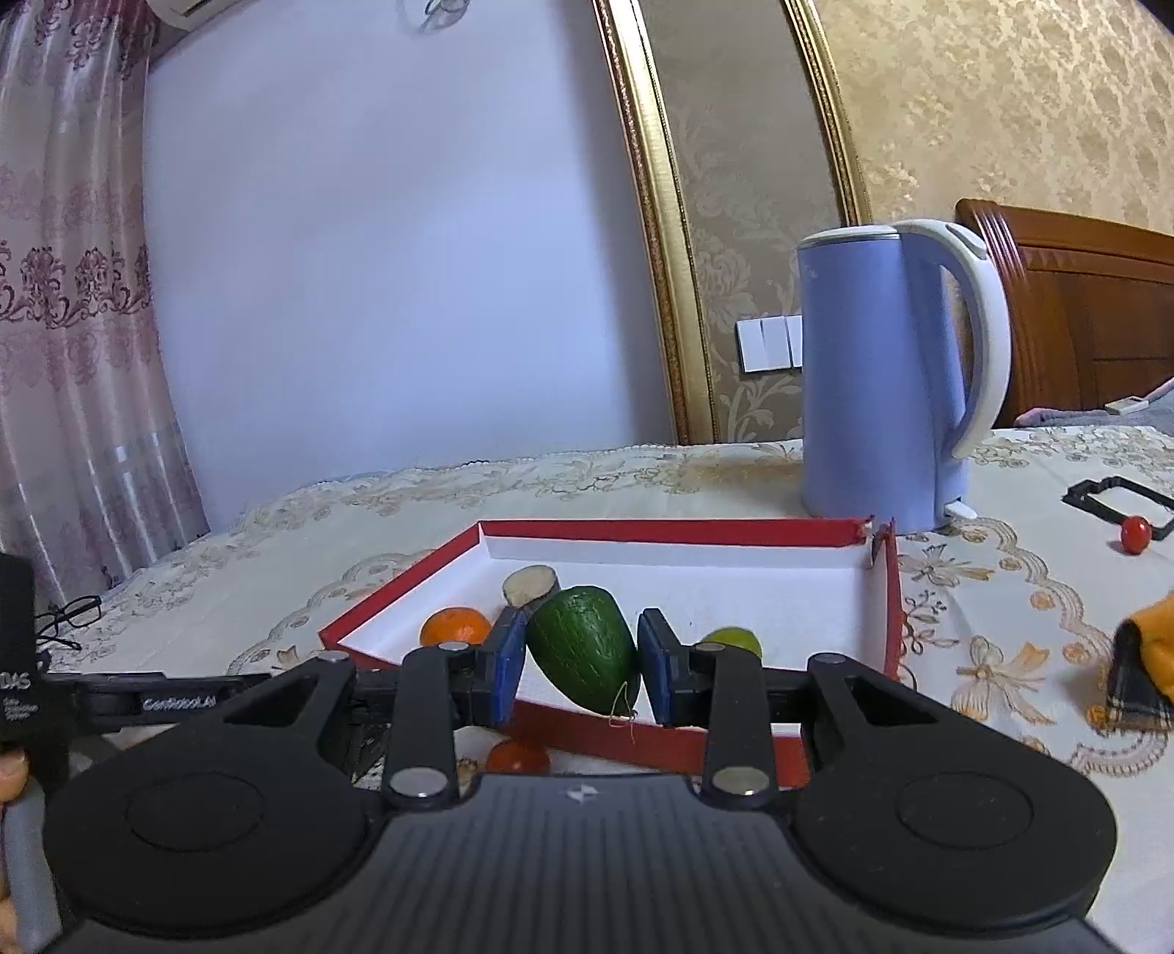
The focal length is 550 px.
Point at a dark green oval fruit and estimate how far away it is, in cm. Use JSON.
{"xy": [584, 648], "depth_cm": 12.5}
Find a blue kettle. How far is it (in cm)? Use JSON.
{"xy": [892, 375], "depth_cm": 34.2}
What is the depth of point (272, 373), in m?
1.104
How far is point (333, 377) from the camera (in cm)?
109.3
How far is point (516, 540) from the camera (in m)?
0.452
